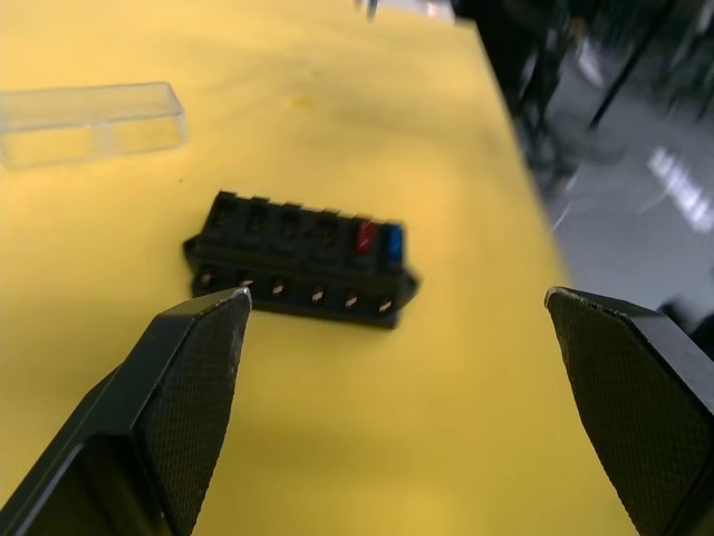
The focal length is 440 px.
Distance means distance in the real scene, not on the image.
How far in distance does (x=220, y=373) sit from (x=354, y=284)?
9.8 centimetres

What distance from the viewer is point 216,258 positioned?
0.556 feet

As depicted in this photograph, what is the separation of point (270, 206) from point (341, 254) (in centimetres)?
3.7

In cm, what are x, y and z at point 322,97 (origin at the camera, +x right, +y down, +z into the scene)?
(-2.4, -11.8, 30.5)

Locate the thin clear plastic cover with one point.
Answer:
(90, 121)

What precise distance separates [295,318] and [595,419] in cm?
13.0

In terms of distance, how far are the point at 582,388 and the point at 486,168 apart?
228 millimetres

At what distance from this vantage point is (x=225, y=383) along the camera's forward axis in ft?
0.279

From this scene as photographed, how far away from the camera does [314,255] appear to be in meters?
0.174

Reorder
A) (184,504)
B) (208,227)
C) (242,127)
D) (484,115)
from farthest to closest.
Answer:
(484,115), (242,127), (208,227), (184,504)

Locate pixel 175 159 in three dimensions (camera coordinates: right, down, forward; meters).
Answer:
(-0.097, -0.058, 0.232)

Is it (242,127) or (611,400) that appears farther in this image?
(242,127)

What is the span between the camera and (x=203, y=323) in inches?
2.94

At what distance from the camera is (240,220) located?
0.177 metres

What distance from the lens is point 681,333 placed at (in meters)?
0.070

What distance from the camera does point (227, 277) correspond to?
6.92 inches

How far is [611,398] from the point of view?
7.6 centimetres
